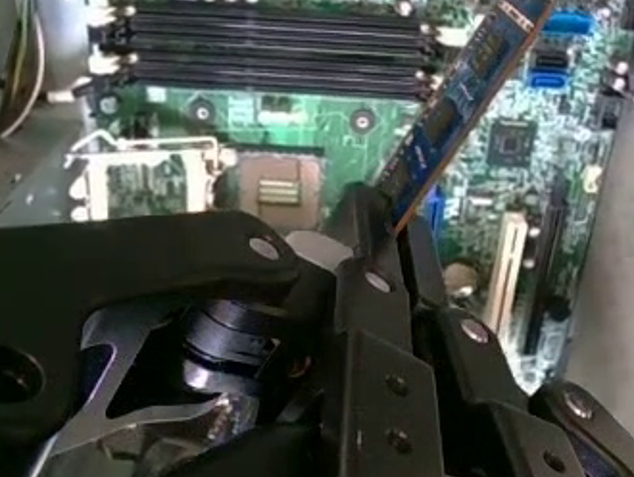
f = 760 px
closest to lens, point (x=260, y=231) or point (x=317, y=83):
Point (x=260, y=231)
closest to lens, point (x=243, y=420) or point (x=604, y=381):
Point (x=243, y=420)
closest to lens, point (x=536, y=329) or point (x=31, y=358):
Point (x=31, y=358)
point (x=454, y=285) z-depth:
39.2 centimetres
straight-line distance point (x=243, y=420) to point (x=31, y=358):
4.3 centimetres
